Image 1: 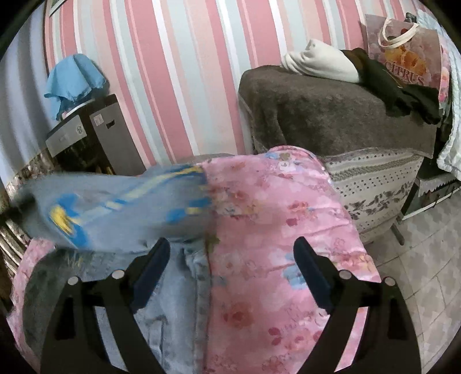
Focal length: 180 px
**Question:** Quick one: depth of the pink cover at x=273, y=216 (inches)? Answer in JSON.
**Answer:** {"answer_in": 10.8}

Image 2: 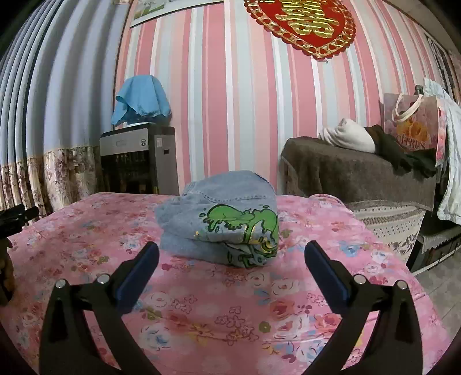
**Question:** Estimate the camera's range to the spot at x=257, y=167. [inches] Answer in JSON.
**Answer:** {"answer_in": 40.6}

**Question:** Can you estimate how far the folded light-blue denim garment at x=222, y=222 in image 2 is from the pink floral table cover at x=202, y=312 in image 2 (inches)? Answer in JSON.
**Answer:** {"answer_in": 5.0}

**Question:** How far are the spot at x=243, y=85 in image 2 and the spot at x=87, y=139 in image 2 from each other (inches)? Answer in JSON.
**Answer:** {"answer_in": 38.7}

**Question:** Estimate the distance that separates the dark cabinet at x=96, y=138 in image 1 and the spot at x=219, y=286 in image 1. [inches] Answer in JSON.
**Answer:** {"answer_in": 30.3}

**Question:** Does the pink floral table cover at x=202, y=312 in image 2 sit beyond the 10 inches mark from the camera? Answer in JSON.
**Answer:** {"answer": false}

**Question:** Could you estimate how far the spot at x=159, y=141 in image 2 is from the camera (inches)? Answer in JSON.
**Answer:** {"answer_in": 33.2}

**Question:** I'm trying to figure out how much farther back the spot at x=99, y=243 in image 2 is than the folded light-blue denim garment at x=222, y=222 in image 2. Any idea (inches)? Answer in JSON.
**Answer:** {"answer_in": 1.8}

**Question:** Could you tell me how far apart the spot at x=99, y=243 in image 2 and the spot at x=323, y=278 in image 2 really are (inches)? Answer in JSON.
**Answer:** {"answer_in": 16.1}

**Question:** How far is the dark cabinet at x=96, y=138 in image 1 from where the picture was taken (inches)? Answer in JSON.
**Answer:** {"answer_in": 22.8}

